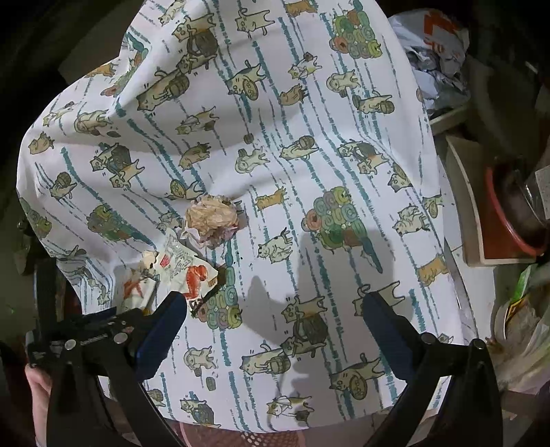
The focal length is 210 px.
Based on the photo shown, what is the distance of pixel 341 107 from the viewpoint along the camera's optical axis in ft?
0.778

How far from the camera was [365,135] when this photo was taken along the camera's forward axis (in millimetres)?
250

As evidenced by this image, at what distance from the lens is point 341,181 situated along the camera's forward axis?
24.1cm

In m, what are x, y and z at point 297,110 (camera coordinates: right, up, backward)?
(0.030, 0.157, -0.240)

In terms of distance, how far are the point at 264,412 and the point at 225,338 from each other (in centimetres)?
9.2

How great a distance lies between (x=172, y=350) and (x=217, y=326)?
3.01 inches

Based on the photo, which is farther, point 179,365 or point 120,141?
point 179,365

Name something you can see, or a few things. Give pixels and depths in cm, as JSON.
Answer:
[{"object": "table", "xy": [343, 144], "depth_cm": 25.4}]

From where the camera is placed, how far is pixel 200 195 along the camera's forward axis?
248 millimetres

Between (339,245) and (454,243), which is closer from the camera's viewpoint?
(339,245)

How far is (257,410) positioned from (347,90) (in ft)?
1.267

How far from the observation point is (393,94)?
0.631ft

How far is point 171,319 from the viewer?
87mm

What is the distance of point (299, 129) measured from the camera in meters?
0.257

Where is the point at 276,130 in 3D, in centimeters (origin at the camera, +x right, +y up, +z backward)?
(0.2, 13.0, -25.1)

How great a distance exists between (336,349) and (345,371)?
0.025 m

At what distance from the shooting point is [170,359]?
20.4cm
